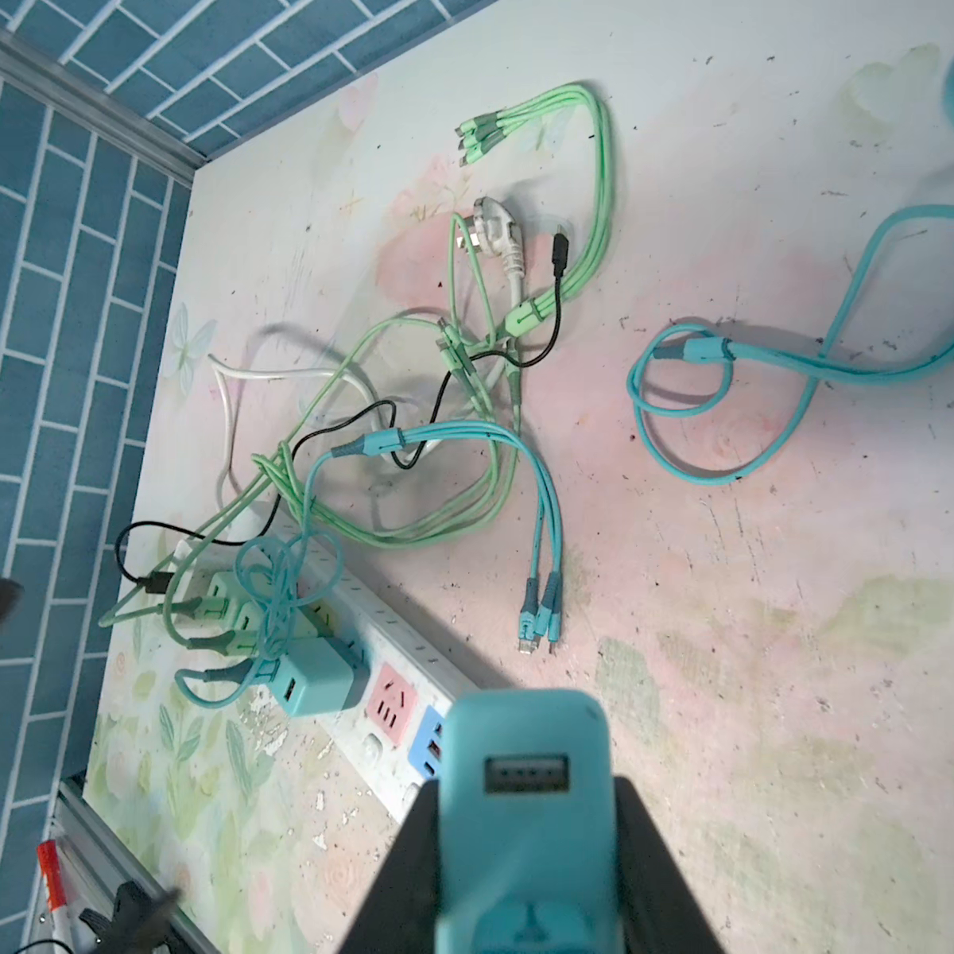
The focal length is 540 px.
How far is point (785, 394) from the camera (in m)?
0.25
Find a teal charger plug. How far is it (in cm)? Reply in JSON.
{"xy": [525, 783], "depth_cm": 7.8}
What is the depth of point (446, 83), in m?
0.41
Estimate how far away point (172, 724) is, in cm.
51.7
